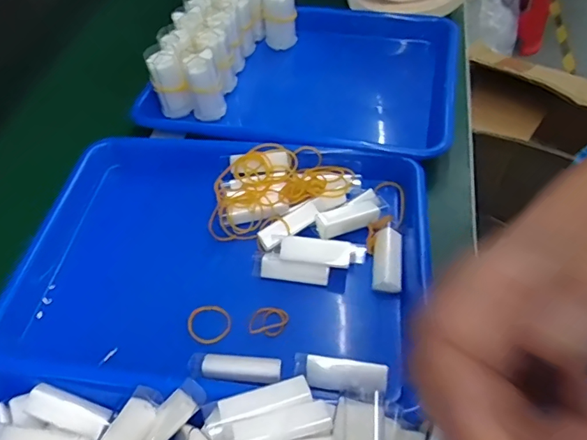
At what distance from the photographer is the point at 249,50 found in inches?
22.76

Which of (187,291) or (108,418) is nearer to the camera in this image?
(108,418)

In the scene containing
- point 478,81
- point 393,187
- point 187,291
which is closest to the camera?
point 187,291

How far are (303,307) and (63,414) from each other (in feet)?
0.618

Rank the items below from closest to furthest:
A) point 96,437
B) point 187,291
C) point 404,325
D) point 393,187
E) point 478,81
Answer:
point 96,437
point 404,325
point 187,291
point 393,187
point 478,81

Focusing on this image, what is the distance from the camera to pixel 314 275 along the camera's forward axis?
0.383m

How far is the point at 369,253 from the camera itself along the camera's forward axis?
1.319 ft

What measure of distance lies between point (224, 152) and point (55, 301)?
0.203 m

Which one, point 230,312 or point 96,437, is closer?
point 96,437

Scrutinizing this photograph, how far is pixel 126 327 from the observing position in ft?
1.234

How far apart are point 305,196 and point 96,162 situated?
21.2 cm

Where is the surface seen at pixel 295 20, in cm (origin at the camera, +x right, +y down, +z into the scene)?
(0.2, -24.8, 58.7)

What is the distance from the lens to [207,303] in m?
0.391

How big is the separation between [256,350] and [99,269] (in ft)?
0.557

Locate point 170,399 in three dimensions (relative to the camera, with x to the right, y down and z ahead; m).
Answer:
(-0.081, 0.118, 0.306)

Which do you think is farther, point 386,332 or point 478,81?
point 478,81

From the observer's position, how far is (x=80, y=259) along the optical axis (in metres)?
0.421

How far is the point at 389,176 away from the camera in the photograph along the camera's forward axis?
45.0 centimetres

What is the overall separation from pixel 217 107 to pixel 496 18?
1313 mm

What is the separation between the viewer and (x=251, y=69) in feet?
2.008

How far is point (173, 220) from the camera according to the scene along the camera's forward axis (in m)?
0.449

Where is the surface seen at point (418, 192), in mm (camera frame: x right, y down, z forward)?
(109, -24, 425)

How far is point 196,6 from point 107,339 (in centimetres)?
37.2
